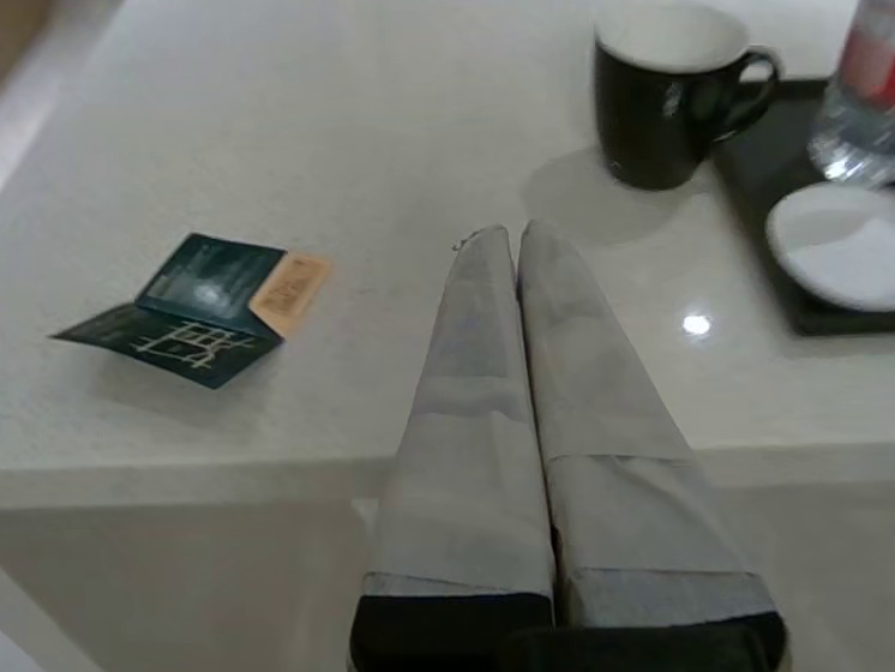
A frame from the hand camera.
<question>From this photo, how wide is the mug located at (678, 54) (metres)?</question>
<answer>roughly 0.104 metres</answer>
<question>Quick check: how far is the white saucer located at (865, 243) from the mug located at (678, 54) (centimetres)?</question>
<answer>Best guess: 15.8 centimetres.</answer>
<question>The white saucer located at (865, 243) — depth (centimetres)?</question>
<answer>The white saucer located at (865, 243) sits about 45.8 centimetres away.</answer>
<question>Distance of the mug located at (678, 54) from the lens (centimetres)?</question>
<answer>48.5 centimetres or so.</answer>
